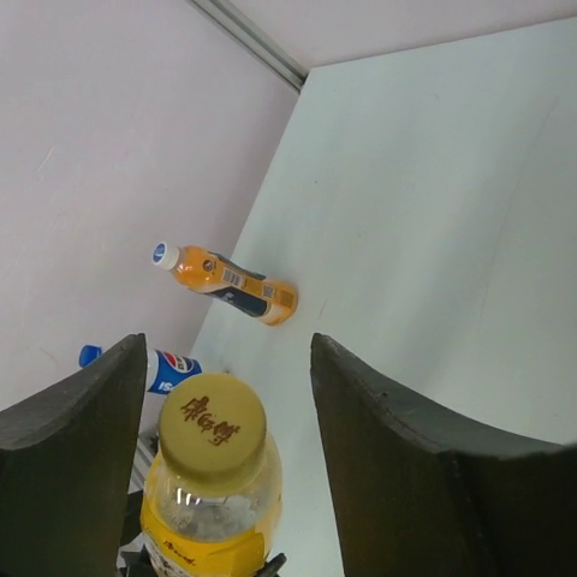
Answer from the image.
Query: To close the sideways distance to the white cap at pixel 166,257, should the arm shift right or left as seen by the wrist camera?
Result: Left.
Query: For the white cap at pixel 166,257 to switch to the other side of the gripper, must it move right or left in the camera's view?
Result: Right.
